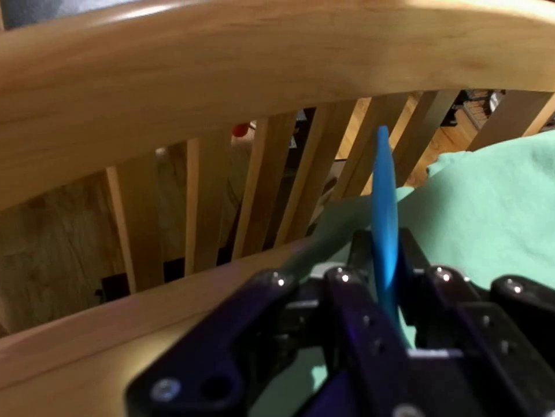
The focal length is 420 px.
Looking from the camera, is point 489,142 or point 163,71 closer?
point 163,71

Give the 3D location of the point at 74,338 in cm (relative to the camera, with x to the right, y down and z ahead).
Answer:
(-9.3, 6.0, 20.0)

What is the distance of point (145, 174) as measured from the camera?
8.75 inches

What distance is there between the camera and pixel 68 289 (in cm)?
98.2

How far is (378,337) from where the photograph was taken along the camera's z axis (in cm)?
8.6

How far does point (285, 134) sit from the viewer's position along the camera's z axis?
270 millimetres

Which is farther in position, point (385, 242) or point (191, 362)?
point (385, 242)

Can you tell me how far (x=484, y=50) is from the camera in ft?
0.904

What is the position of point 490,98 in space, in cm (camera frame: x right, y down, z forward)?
(86.7, -44.6, 168.5)

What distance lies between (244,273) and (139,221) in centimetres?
6.8

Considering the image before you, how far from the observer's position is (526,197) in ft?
0.770

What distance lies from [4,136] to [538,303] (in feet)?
0.575

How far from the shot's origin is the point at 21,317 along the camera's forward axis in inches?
36.78

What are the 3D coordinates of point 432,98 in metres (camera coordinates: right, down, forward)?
(0.114, -0.081, 0.308)

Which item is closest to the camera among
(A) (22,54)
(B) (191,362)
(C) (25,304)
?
(B) (191,362)

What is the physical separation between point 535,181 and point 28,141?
25.3 cm

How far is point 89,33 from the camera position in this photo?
153 mm

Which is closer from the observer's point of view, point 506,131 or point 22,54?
point 22,54

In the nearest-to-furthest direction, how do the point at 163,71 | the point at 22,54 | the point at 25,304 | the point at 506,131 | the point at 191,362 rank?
1. the point at 191,362
2. the point at 22,54
3. the point at 163,71
4. the point at 506,131
5. the point at 25,304

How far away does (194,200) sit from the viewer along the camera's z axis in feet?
0.892

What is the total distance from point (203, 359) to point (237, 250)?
27.7 cm

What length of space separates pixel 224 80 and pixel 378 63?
10.2cm

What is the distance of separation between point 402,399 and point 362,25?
0.200 metres
